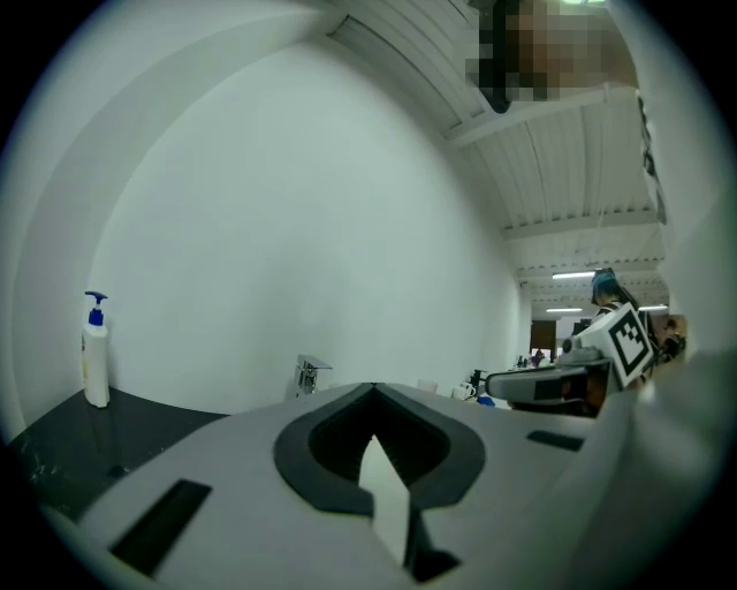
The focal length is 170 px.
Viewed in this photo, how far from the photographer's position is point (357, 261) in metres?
0.535

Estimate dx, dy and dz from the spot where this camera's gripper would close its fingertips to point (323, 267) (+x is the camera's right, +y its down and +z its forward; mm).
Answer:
(-134, -129, 350)

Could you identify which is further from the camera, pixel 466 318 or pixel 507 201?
pixel 507 201

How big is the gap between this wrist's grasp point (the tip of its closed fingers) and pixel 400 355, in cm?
57.7

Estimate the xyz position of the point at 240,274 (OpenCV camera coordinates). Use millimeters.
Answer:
(-285, -46, 331)

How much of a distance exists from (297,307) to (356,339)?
20.7 cm

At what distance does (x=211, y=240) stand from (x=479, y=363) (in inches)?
69.62

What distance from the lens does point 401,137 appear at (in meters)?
0.725

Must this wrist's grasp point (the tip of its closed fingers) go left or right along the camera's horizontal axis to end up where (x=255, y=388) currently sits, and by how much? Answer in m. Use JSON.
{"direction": "left", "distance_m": 0.275}

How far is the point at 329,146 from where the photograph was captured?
46.9 centimetres

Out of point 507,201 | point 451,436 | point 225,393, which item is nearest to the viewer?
point 451,436

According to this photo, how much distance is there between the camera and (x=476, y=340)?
1.200m

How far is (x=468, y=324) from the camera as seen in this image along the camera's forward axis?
42.85 inches

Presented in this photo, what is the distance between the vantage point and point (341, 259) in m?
0.498

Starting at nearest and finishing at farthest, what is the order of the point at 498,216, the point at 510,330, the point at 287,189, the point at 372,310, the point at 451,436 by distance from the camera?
the point at 451,436 < the point at 287,189 < the point at 372,310 < the point at 498,216 < the point at 510,330

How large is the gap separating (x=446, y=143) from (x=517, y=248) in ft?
7.367

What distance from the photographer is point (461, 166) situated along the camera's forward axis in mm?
1268

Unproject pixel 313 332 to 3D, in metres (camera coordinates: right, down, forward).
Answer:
(-0.146, 0.097, 0.439)

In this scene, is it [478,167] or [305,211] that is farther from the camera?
[478,167]

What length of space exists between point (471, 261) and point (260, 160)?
4.410ft

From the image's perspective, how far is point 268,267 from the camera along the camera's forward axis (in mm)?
372

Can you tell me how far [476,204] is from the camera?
4.610 feet

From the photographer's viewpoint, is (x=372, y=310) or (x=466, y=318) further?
(x=466, y=318)

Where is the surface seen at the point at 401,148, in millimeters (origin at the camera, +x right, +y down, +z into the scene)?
(163, -748, 715)

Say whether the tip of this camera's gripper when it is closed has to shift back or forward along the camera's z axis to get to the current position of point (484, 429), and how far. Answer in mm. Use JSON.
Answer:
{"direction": "back", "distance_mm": 61}

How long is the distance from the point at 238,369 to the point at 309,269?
0.296 meters

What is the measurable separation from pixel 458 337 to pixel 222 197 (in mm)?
1227
